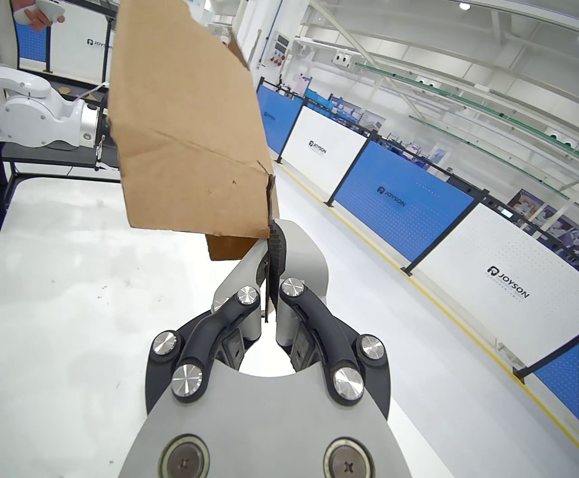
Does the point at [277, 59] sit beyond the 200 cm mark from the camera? Yes.
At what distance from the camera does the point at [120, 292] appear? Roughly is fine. Depth: 38 cm.
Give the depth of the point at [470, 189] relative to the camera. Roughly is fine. That's 224 cm.
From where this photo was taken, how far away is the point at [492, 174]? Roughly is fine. Close to 322 cm.
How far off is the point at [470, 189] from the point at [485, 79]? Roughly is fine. They're about 256 cm apart.
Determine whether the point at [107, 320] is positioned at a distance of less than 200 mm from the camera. No.
